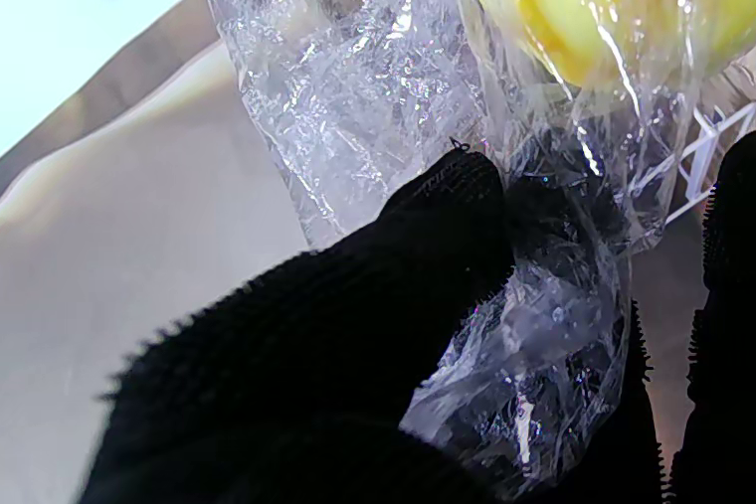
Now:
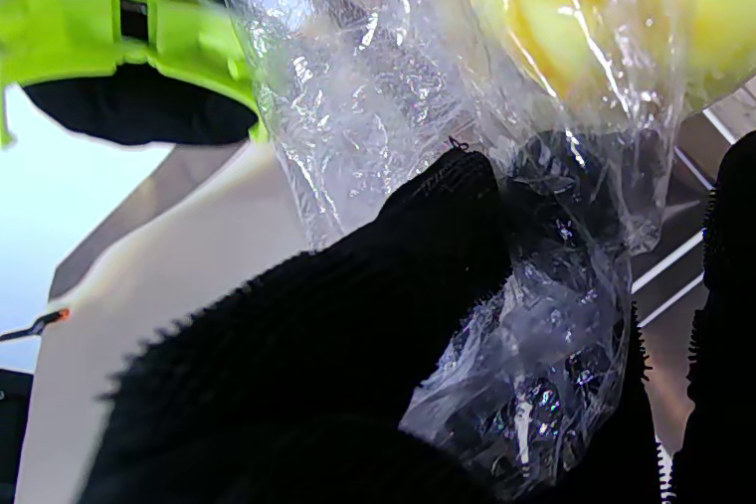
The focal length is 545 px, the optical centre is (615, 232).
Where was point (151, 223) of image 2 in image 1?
[76, 144]
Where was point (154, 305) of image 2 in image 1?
[83, 237]
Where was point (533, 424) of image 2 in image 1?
moved
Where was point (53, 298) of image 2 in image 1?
out of view
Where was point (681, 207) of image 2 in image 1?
hidden
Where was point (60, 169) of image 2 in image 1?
out of view
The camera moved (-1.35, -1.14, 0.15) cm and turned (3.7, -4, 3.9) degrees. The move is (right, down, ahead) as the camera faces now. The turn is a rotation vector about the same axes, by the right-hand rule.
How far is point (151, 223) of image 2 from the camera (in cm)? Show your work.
Same point in image 1: (76, 144)
Lens distortion: too large to triangulate
Depth by eye ≈ 99.5 cm
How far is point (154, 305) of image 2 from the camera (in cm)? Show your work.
Same point in image 1: (83, 237)
Lens distortion: too large to triangulate
Depth by eye ≈ 87.2 cm
